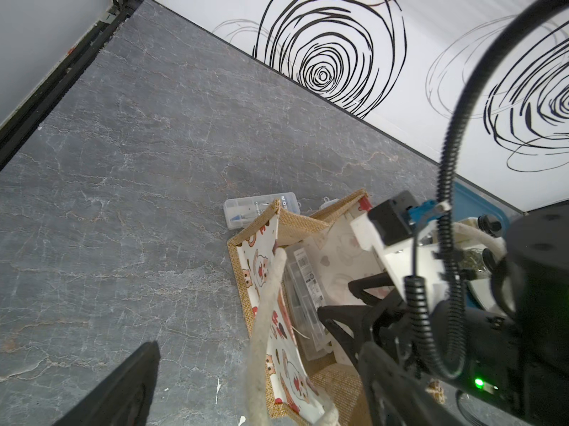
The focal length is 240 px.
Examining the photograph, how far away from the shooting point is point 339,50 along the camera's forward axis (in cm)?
51.7

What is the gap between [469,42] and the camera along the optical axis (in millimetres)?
479

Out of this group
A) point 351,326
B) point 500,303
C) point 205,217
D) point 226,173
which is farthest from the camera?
point 226,173

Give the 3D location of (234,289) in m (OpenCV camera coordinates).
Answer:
(-0.072, 0.101, 0.329)

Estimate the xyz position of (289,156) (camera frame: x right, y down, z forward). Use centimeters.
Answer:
(0.7, -10.0, 45.7)

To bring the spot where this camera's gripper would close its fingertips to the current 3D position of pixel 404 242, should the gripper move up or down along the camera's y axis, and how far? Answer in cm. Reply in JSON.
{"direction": "up", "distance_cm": 3.0}

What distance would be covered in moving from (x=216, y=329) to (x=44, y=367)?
17.8 cm

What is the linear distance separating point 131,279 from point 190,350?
110mm

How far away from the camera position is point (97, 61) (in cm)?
34.7

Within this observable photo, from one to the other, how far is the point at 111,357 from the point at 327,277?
284 mm

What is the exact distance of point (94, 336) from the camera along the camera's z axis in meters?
0.243

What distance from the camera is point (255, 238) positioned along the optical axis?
0.922 feet

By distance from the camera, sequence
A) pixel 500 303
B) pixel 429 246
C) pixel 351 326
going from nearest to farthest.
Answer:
1. pixel 500 303
2. pixel 429 246
3. pixel 351 326

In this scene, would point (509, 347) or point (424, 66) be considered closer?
point (509, 347)

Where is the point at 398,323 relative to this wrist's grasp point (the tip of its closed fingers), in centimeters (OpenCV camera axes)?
(9.6, 2.8, 9.9)

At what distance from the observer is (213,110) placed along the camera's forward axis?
0.415m

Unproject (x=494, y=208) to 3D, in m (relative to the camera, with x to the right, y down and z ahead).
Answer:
(0.539, -0.011, 0.681)

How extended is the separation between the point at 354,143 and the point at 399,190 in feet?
0.459

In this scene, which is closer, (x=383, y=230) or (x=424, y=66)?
(x=383, y=230)

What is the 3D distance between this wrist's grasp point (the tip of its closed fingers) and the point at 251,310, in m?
0.245

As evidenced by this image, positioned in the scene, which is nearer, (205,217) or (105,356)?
(105,356)

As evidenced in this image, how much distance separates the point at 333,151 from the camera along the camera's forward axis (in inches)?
20.16

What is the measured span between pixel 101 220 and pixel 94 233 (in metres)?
0.017

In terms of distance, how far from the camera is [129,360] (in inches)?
2.89

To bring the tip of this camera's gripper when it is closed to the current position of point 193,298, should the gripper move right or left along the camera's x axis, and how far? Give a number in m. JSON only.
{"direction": "left", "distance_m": 0.110}

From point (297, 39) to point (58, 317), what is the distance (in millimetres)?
587

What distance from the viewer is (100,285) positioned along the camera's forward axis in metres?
0.260
